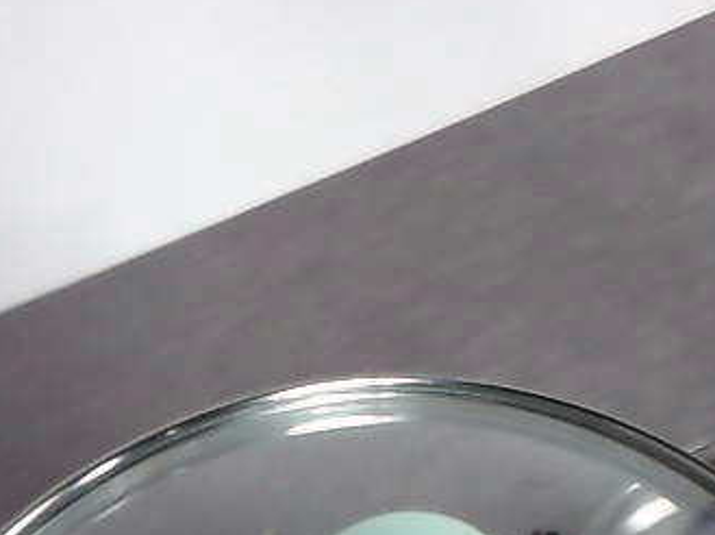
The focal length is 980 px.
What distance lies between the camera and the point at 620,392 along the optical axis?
522 millimetres

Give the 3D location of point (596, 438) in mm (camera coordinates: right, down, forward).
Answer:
(43, 31, 175)

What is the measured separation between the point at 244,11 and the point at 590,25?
0.31 meters

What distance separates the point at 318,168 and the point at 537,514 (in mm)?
542

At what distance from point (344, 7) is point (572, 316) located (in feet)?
0.81

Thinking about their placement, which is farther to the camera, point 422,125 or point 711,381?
point 422,125

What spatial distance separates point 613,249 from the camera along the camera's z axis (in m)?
0.62

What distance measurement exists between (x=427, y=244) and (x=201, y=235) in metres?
0.15

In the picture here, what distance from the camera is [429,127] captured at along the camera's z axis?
2.417 ft

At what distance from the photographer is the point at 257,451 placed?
0.18 metres

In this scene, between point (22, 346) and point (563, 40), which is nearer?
point (22, 346)

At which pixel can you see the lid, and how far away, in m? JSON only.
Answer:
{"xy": [350, 533], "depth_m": 0.106}

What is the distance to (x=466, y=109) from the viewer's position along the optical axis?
0.75 metres

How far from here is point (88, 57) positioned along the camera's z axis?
22.16 inches

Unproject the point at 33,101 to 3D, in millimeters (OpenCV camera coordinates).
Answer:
(-175, -90, 557)

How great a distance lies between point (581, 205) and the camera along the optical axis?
2.155 ft

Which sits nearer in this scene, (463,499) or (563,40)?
(463,499)

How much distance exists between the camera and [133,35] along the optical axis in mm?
572
